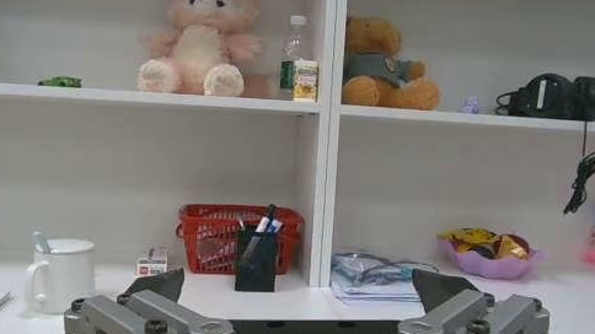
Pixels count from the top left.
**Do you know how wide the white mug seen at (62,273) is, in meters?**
About 0.095 m.

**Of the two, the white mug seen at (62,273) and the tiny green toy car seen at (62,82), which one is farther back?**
The tiny green toy car.

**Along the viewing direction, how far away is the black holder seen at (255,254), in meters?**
About 0.861 m.

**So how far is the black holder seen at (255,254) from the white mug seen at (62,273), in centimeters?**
About 31.7 cm.

